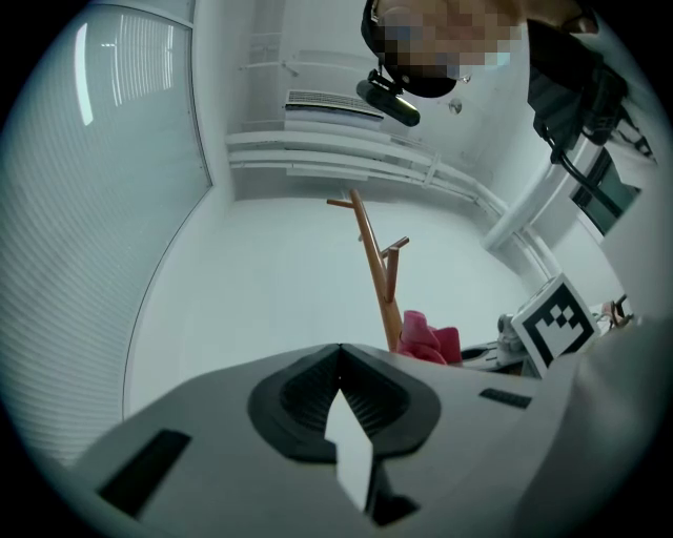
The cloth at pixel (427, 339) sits 5.7 in from the camera.
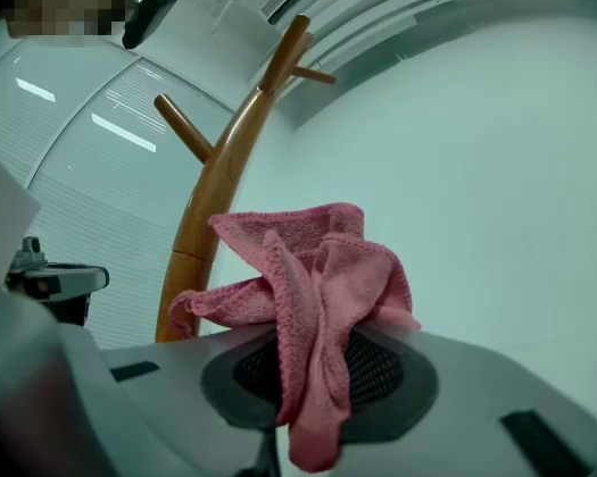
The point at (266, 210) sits 43.2 in from the camera.
